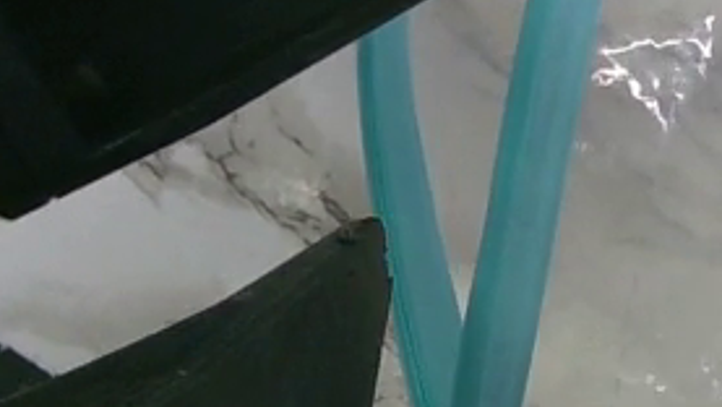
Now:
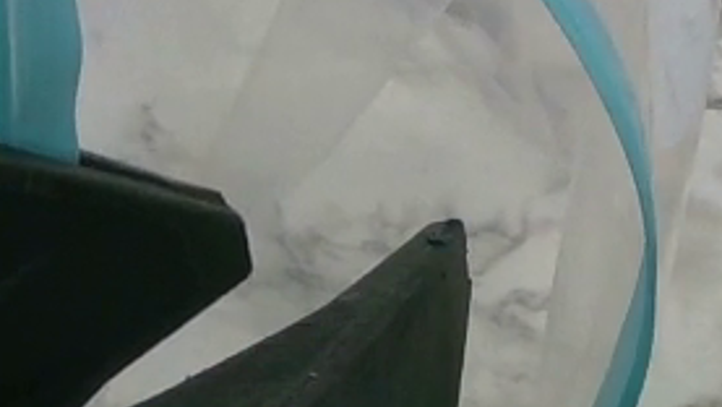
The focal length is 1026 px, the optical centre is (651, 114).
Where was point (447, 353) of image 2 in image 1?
on the gripper
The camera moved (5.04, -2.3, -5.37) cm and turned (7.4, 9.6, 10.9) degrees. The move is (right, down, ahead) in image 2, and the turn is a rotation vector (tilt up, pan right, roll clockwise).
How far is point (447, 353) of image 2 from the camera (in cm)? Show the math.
In image 1: it moves with the camera, so can't triangulate
Depth: about 13.3 cm
